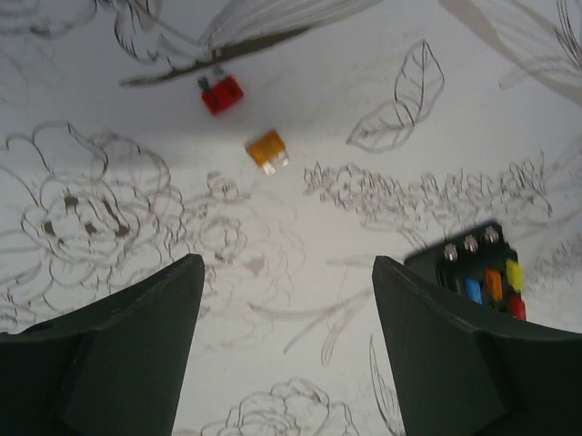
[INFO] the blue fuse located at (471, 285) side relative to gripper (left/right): right
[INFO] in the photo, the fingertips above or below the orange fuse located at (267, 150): below
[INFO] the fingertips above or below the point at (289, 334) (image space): above
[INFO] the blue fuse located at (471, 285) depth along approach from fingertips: 0.027 metres
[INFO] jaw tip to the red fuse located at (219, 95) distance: 0.089 metres
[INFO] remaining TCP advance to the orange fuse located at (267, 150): 0.069 metres
